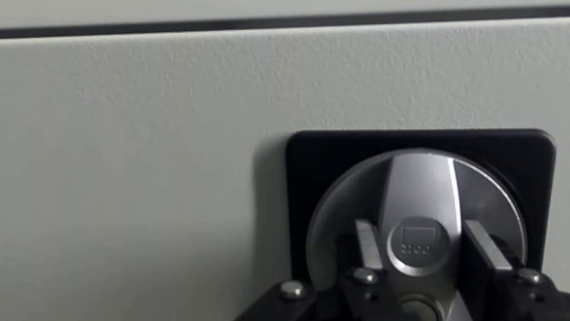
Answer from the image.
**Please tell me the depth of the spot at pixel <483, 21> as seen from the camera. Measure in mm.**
168 mm

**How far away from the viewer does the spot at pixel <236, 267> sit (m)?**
0.199 m

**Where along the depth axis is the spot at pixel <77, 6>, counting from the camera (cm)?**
20.9 cm

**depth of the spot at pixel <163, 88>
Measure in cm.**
19.3 cm

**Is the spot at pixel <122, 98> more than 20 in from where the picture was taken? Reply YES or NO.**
NO

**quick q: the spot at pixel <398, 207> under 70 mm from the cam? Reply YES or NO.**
NO

